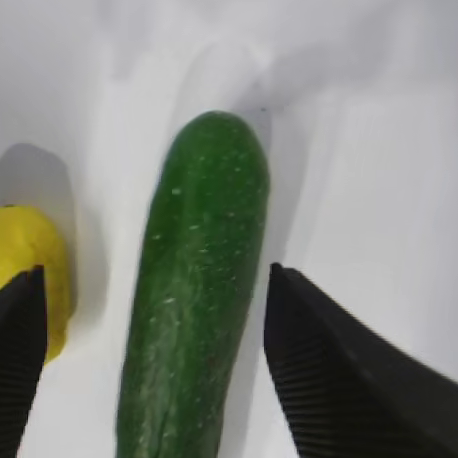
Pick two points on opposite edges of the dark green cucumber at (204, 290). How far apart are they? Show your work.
Real size ≈ 4.5 cm
Endpoints: (138, 279), (251, 298)
Size in pixels = √((251 - 138)² + (298 - 279)²) = 115 px
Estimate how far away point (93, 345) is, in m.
0.24
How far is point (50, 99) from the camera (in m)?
0.24
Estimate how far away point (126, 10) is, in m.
0.22
